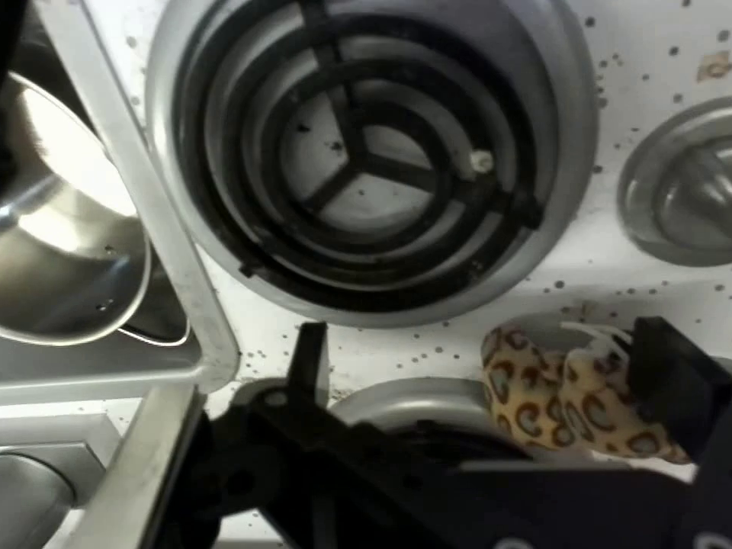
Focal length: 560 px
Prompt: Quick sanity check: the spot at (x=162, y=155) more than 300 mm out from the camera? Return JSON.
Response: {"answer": false}

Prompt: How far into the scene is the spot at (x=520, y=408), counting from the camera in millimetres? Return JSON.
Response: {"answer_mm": 181}

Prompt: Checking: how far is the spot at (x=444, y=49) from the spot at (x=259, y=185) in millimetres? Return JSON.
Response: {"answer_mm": 73}

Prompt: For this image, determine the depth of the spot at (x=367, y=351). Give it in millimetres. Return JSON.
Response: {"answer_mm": 224}

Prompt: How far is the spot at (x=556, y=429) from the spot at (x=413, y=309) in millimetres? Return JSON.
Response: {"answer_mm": 60}

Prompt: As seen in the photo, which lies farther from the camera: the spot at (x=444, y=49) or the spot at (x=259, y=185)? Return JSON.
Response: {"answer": "spot at (x=259, y=185)"}

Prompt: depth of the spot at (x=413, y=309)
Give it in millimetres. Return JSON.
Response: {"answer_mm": 192}

